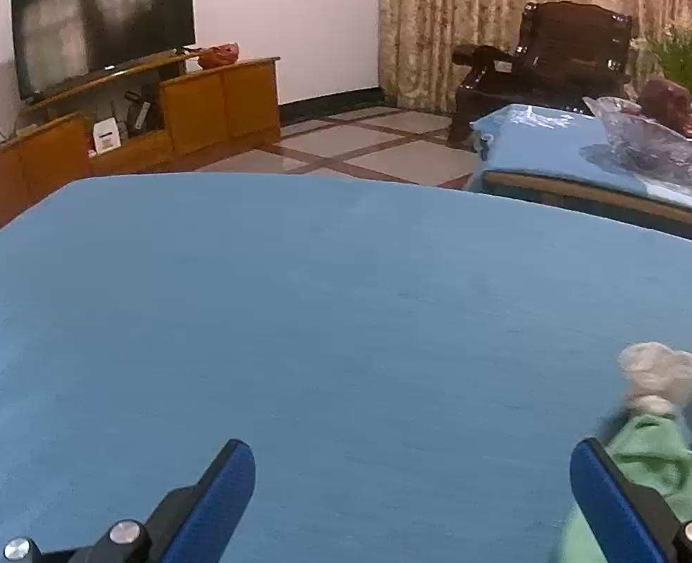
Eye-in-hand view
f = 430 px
The TV at (101,33) appears at a camera distance of 1889 millimeters.
The distance from the camera to pixel (482,100) is 2124 millimeters.
Pixel (330,74) has a depth from the camera of 3334 millimeters.
Pixel (151,483) lies at roughly 186 millimeters from the camera.
The distance between the lens and pixel (628,301) is 271 millimeters.
